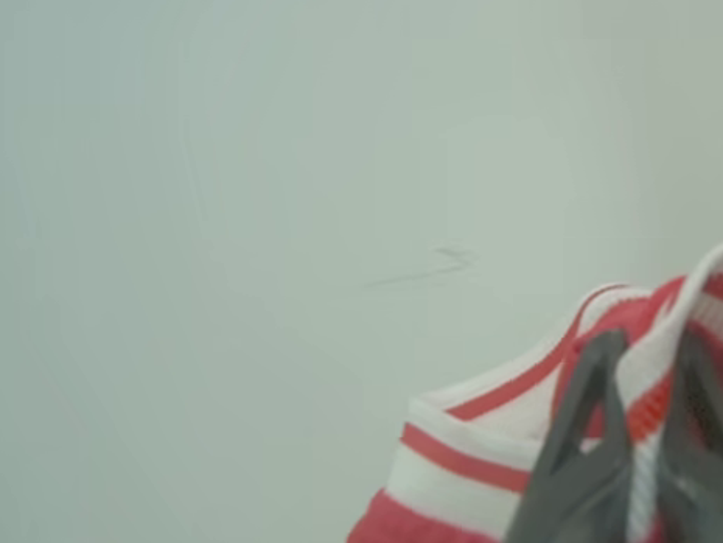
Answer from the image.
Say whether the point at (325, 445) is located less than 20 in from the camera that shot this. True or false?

True.

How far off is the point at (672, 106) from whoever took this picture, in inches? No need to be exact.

Around 22 in.

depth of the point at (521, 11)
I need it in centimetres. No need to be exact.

Approximately 51 cm.

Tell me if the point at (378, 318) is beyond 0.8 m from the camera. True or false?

False.

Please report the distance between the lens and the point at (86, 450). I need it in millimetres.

Depth: 389 mm.

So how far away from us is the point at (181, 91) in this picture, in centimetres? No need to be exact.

Looks like 42 cm.

